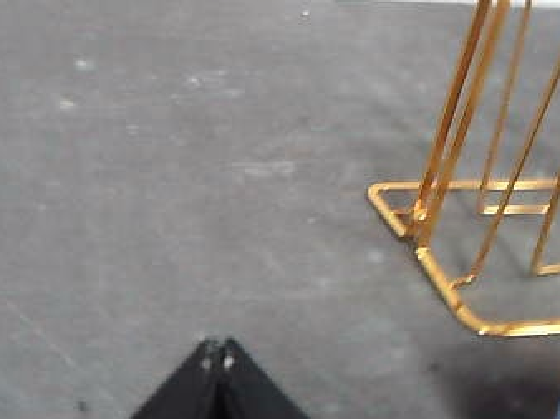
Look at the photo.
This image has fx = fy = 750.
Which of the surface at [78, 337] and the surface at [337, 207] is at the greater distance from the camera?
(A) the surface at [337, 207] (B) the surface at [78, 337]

A

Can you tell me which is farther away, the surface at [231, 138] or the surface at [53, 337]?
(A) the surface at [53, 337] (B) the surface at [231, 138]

B

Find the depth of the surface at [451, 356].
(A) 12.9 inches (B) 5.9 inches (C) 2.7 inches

A

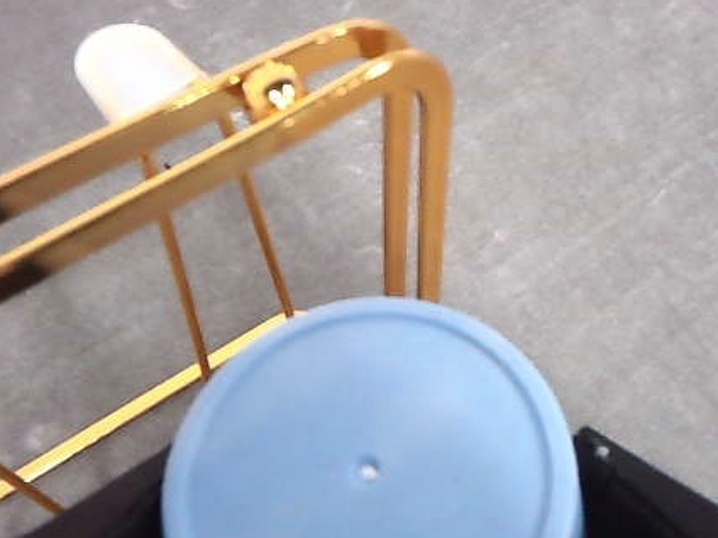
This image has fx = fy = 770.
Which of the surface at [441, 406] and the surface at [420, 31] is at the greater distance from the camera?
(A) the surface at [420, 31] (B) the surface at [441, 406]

A

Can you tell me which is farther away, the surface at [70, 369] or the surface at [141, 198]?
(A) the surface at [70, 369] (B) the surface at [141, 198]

A

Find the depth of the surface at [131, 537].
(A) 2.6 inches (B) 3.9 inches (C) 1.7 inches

B

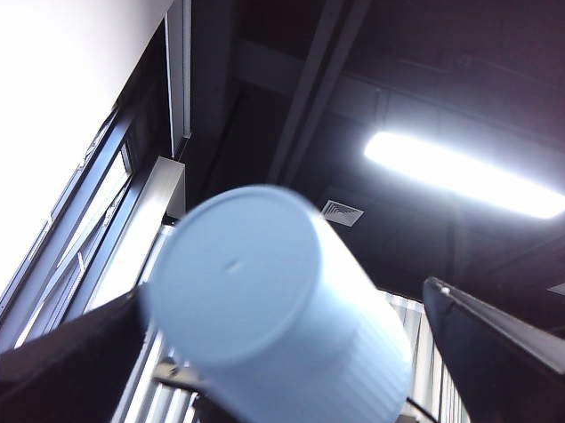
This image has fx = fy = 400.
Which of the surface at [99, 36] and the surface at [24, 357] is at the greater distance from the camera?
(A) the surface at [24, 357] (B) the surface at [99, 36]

B

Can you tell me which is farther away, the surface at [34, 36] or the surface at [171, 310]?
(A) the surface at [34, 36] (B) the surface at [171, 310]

A

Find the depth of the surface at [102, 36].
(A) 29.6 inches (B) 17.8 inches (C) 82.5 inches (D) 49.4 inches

D

